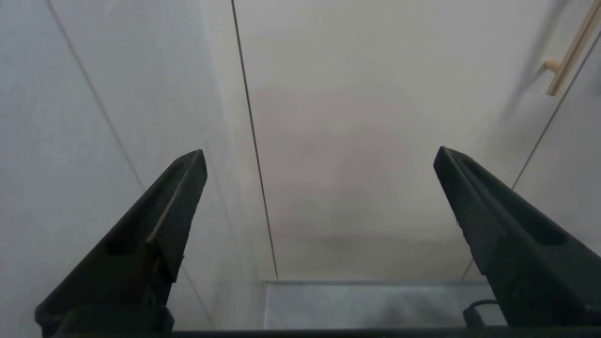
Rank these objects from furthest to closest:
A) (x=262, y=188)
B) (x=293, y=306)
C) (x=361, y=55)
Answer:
1. (x=293, y=306)
2. (x=262, y=188)
3. (x=361, y=55)

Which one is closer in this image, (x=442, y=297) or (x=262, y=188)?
(x=262, y=188)

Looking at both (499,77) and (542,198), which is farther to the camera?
(542,198)

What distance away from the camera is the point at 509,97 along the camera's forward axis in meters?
0.37

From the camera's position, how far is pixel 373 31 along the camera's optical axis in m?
0.32

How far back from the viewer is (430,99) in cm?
37.1

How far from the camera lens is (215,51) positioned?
33.2 centimetres

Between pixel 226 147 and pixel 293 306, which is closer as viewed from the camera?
pixel 226 147

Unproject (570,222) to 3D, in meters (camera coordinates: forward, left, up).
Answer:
(0.522, -0.465, -0.085)

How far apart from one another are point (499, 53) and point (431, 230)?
0.32 m

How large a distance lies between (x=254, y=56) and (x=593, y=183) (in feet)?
1.74

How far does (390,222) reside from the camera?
528 mm

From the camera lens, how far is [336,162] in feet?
1.42

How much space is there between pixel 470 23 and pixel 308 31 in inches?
6.65

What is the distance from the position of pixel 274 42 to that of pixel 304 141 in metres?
0.13

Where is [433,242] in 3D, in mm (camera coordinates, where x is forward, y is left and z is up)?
(572, -249, -131)

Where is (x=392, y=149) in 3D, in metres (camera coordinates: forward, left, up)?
(0.421, -0.127, 0.032)

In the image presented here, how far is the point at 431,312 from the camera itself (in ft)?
2.32

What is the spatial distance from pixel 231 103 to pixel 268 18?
111mm

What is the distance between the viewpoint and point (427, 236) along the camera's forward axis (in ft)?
1.83

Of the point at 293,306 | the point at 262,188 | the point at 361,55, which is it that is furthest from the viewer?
the point at 293,306

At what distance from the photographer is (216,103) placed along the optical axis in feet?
1.20

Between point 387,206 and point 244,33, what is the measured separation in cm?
33.5
